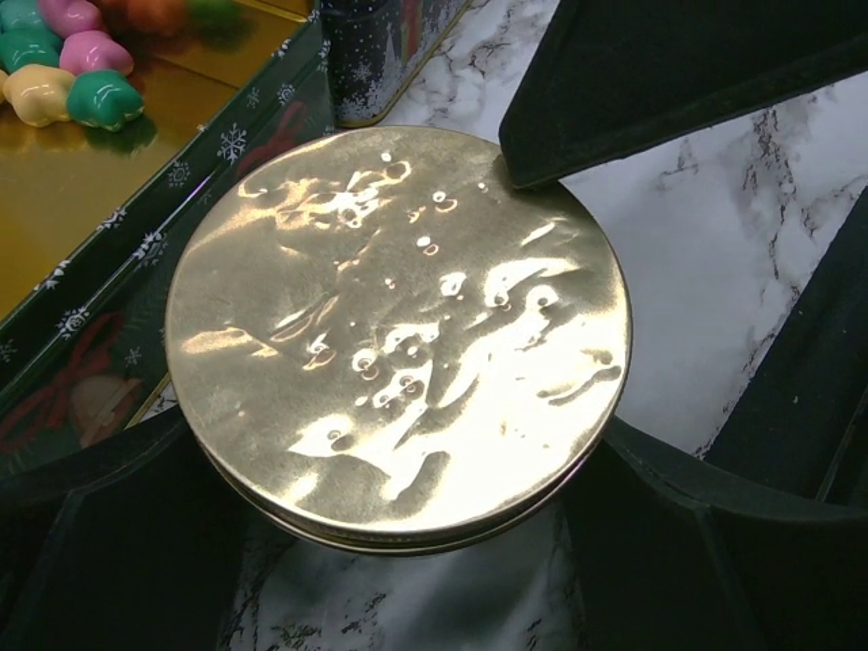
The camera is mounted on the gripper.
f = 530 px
Estimate the camera's range to the round gold-rimmed lid. Measure in centimeters. About 9.0 centimetres.
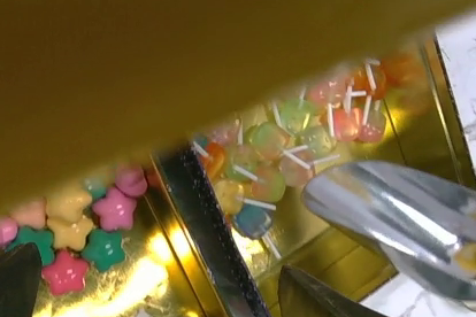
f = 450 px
Estimate the camera's range to the shiny metal scoop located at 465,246. Measure in centimeters. About 21.6 centimetres.
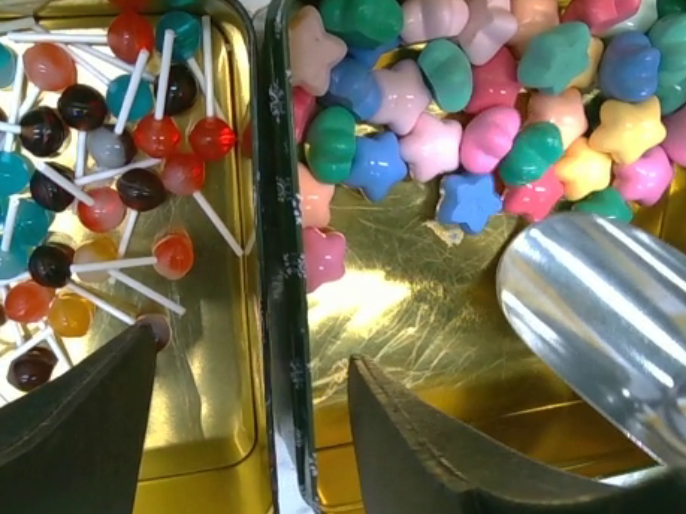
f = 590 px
Estimate the camera's range to the metal scoop. Measure in centimeters. About 20.5 centimetres.
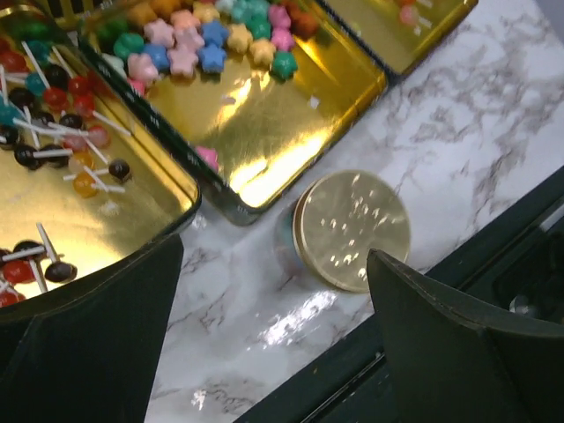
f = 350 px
Estimate the camera's range to the gold lid located at 349,213. Measure in centimeters. About 22.9 centimetres.
